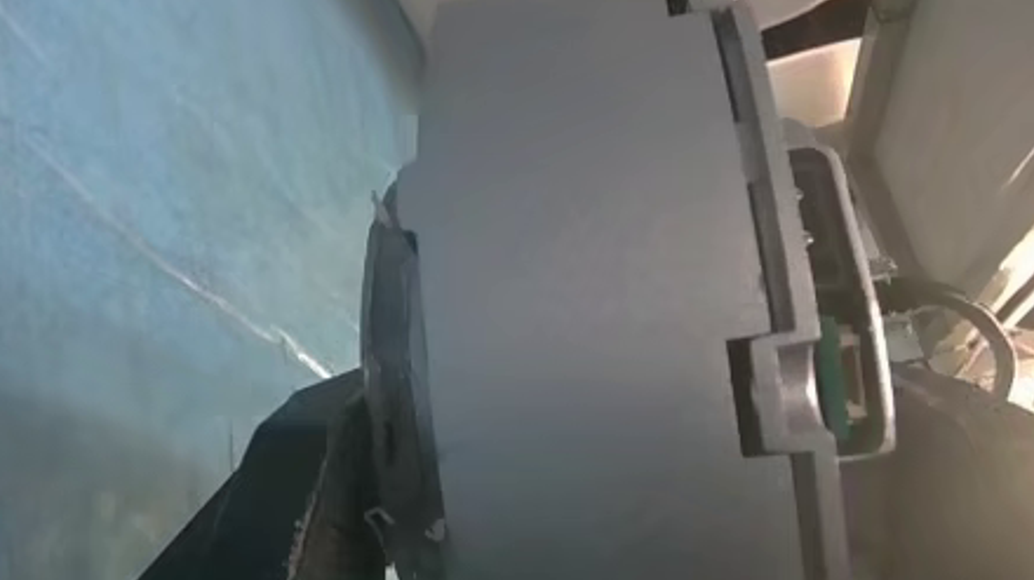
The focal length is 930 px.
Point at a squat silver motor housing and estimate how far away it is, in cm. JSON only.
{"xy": [605, 449], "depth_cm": 7.7}
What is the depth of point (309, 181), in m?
0.383
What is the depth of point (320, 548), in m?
0.077
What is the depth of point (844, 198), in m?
0.091
